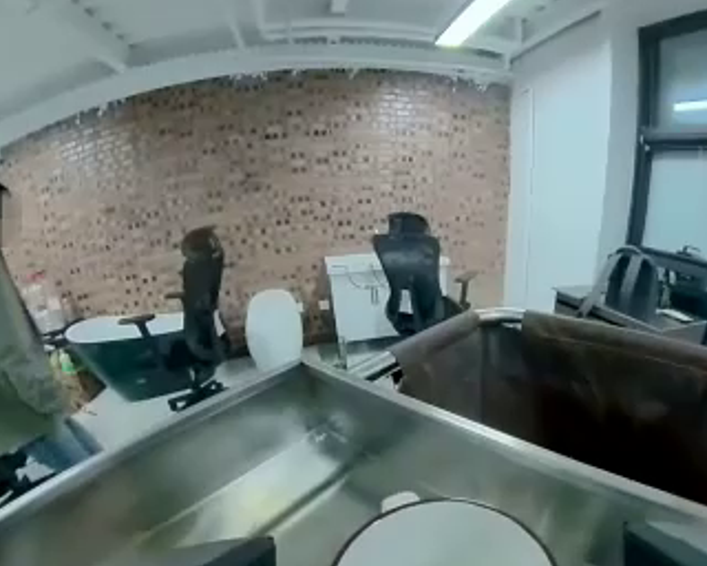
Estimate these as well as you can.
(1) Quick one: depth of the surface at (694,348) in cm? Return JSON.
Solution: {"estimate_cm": 26.1}
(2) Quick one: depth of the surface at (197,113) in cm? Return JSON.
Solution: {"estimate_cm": 293.0}
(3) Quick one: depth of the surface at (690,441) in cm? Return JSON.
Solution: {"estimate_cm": 25.2}
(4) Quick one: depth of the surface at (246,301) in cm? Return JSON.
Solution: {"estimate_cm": 325.7}
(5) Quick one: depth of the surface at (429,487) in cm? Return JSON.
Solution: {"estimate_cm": 23.3}
